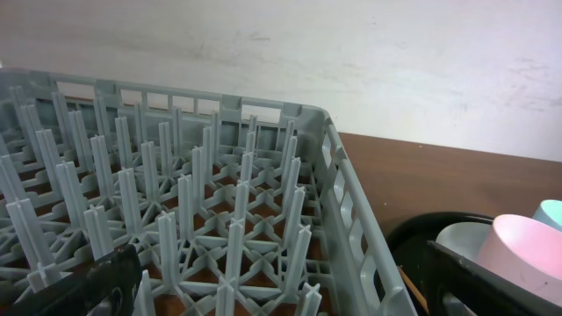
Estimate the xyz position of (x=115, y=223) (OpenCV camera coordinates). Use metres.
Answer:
(-0.177, 0.069, 0.301)

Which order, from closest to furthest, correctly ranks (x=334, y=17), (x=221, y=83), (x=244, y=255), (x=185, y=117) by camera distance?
(x=244, y=255) < (x=185, y=117) < (x=334, y=17) < (x=221, y=83)

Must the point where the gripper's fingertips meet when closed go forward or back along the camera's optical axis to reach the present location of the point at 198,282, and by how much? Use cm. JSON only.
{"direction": "forward", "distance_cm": 15.9}

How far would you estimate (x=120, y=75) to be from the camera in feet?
1.914

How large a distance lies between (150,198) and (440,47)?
0.579 m

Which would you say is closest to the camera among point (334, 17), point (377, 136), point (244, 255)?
point (244, 255)

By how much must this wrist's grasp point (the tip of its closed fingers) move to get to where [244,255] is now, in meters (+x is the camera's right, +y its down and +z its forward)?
(-0.037, 0.066, 0.197)

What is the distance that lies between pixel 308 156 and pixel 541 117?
0.557 metres

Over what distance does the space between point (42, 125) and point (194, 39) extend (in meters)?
0.291

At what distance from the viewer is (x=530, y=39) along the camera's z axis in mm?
547

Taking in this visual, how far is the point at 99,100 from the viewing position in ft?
1.394

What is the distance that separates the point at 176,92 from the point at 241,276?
29.5 cm

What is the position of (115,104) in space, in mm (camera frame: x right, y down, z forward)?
(-255, -84, 434)

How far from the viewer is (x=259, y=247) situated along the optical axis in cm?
30.1

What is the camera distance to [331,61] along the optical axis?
56.7 cm

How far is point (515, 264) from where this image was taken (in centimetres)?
24.8

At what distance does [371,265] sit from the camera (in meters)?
0.220

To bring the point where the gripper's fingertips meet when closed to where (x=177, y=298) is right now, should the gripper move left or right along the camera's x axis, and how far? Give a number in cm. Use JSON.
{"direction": "left", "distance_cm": 9.0}

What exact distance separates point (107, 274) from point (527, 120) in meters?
0.812

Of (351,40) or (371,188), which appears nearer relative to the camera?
(371,188)

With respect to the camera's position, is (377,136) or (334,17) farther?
(377,136)

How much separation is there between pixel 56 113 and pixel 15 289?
26.1 centimetres

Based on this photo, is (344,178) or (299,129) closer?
(344,178)

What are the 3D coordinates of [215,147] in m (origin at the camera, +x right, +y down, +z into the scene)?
(-0.103, -0.017, 0.446)

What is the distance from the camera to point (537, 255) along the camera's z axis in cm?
25.7

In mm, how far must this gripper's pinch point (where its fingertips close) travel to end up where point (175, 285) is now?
193

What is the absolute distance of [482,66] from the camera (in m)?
0.570
